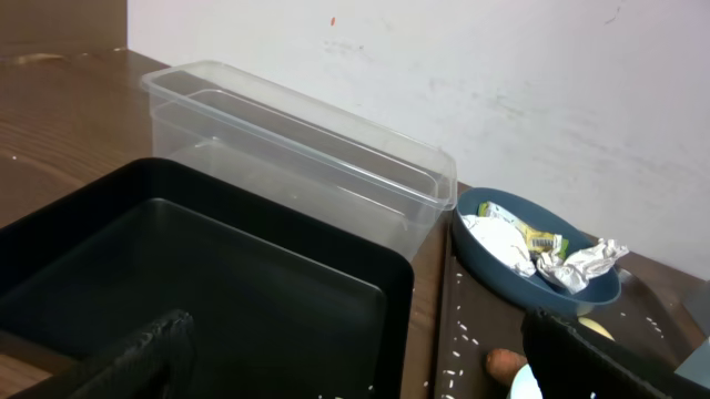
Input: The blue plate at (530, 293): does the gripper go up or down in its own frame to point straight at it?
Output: Down
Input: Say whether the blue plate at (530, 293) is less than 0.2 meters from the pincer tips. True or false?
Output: False
